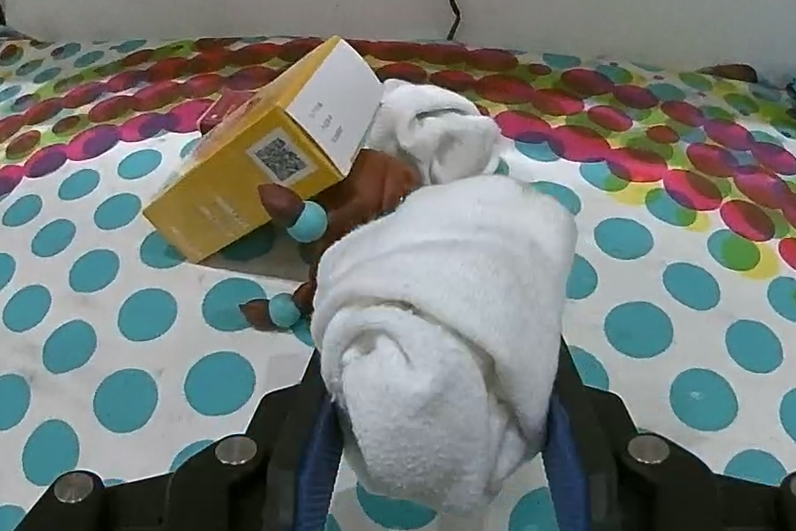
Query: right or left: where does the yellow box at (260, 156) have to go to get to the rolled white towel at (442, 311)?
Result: Right.
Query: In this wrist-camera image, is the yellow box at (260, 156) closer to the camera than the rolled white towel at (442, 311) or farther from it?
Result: Farther.
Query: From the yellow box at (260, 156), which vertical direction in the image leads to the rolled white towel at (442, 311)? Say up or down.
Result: Down.
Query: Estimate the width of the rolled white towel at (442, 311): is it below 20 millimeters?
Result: No.
